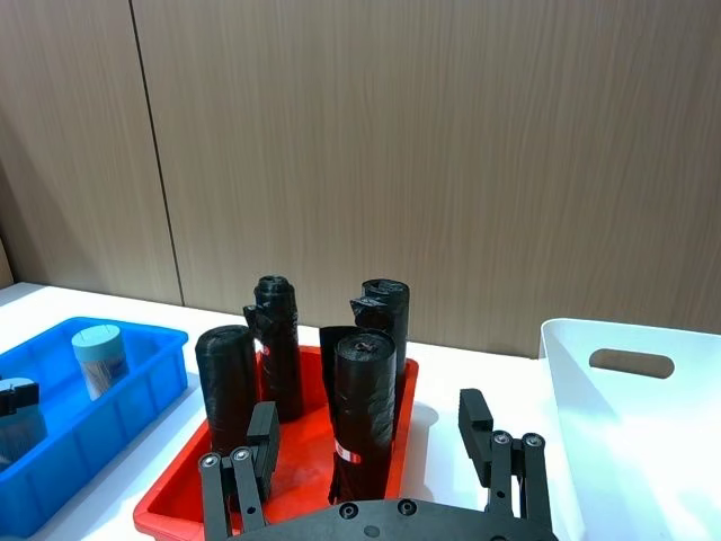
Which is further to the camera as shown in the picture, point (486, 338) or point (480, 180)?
point (486, 338)

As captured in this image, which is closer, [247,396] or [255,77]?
[247,396]

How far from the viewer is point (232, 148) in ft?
2.076

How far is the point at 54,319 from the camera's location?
72.8cm

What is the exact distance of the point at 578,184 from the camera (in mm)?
509

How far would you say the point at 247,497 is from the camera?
4.78 inches

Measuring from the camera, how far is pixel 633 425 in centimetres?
46.7

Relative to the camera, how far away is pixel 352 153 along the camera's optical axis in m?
0.581

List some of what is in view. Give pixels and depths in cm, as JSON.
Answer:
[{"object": "white box", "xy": [631, 451], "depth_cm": 44.0}, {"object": "red tray", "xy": [170, 507], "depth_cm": 32.5}]

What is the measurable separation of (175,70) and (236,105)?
103 millimetres

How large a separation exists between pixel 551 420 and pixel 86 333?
0.498 m

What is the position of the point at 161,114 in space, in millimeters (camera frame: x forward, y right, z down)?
(648, -289, -230)

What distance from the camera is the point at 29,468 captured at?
1.144 feet

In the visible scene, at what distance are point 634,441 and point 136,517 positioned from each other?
0.460m

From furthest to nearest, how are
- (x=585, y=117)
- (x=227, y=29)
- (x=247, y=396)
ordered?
(x=227, y=29), (x=585, y=117), (x=247, y=396)

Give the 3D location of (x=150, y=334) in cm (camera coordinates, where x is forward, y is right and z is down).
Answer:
(54.4, -25.6, 7.8)

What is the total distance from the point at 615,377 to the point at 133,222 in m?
0.727

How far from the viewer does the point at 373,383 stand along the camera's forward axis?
313 millimetres
